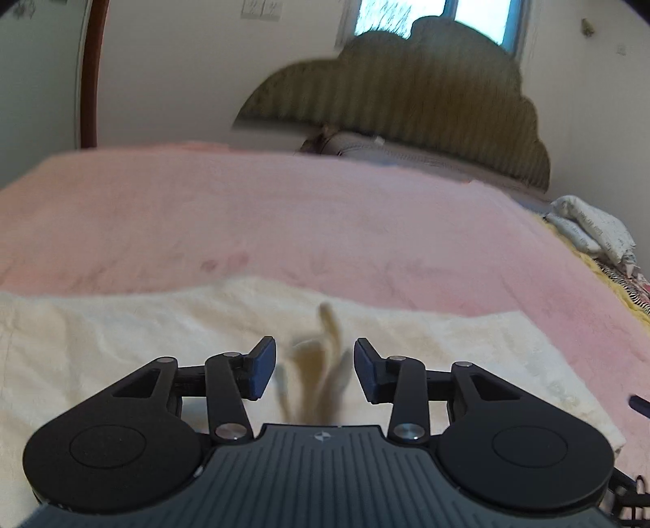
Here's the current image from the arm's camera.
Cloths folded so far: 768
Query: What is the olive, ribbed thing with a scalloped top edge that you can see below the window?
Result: It is a padded headboard.
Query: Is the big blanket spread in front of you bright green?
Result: No, it's pink.
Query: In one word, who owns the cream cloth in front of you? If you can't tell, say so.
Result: Unknown
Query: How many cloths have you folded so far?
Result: I have folded 768 cloths so far.
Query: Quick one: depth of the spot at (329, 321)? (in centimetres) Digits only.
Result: 22.0
